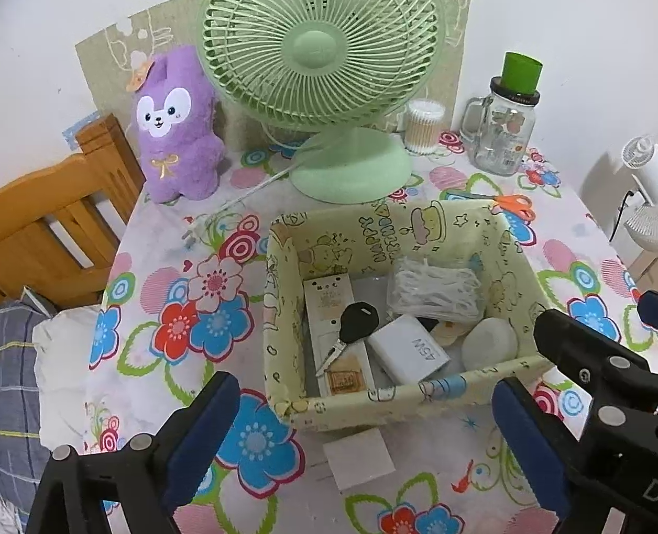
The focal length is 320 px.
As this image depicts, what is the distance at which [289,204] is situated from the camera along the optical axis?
1.357ft

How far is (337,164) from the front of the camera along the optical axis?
1.379 ft

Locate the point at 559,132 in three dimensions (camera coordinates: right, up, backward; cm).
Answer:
(48.4, 30.3, -51.9)

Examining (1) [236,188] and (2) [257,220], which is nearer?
(2) [257,220]

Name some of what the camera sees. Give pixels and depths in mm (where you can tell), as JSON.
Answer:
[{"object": "small white block", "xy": [358, 458], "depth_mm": 209}, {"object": "long white pack", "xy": [331, 332], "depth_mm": 269}, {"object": "white charger", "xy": [409, 348], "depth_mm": 246}, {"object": "purple plush", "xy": [176, 128], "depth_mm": 365}, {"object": "glass jar", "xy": [506, 133]}, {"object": "cotton-swab tub", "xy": [423, 125], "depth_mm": 428}]

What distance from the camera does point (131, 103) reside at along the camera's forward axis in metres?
0.397

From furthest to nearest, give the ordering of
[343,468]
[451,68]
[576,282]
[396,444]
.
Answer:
1. [451,68]
2. [576,282]
3. [396,444]
4. [343,468]

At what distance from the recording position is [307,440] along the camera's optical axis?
24.1 centimetres

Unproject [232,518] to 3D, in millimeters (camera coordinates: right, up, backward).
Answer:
(-89, -208, -201)

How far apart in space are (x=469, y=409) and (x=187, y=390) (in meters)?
0.262

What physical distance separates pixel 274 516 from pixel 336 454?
3.23 inches

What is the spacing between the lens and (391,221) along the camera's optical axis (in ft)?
0.873

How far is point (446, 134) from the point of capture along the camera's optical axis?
505 millimetres

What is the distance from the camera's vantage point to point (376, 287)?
31.2 centimetres

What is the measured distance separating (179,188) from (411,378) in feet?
1.290

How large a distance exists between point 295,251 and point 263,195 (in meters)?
0.184

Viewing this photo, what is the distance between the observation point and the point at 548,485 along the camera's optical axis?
5.4 cm

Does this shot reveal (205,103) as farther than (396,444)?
Yes
